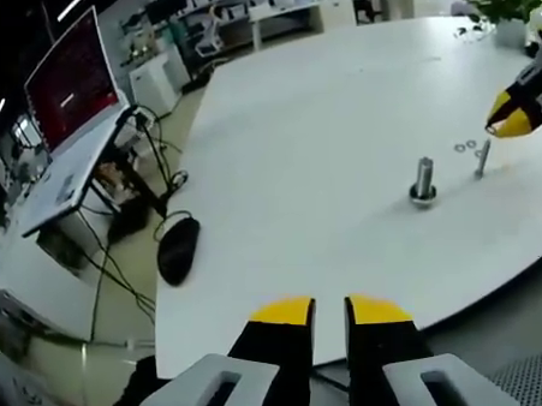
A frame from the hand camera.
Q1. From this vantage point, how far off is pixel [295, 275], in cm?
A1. Approximately 29.7 cm.

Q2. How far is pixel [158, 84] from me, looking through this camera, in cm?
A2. Its depth is about 285.1 cm.

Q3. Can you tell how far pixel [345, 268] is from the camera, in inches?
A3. About 11.0 in.

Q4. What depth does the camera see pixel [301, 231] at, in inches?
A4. Pixel [301, 231] sits about 13.2 in away.

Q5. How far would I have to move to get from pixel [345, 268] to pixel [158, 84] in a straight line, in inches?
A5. They're about 134.8 in apart.

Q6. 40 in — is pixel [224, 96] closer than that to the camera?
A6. Yes.

